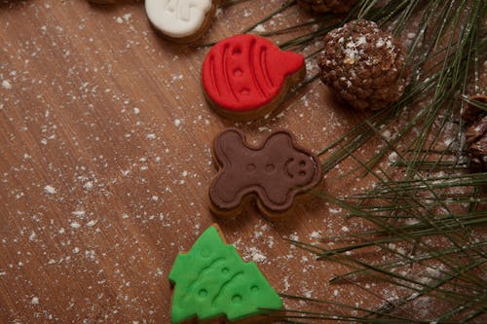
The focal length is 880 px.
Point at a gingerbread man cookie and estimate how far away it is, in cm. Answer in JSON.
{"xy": [260, 172], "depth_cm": 50.8}
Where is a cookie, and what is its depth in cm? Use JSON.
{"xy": [219, 285], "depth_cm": 48.9}
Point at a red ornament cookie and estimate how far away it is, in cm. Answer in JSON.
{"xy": [249, 76], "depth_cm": 52.9}
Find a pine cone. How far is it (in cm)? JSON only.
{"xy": [363, 65], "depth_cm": 49.5}
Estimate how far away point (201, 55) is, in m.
0.55
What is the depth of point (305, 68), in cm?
53.5
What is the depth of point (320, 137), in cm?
52.8
